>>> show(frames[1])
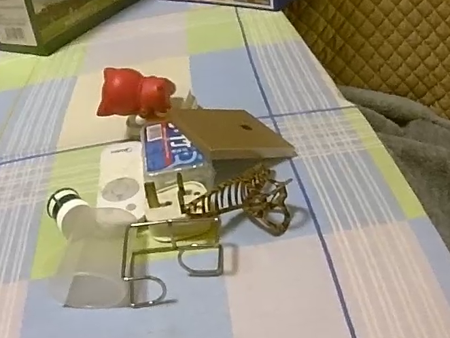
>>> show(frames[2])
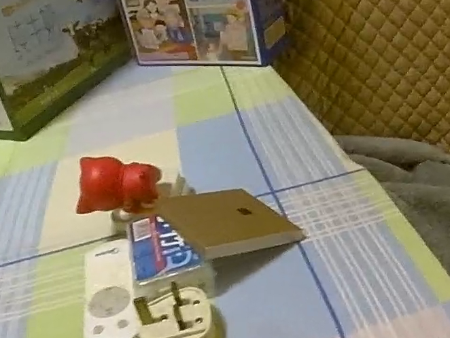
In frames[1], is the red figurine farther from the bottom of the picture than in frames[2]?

yes

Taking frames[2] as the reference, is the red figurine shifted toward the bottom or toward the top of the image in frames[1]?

toward the top

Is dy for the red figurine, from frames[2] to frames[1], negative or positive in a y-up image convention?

positive

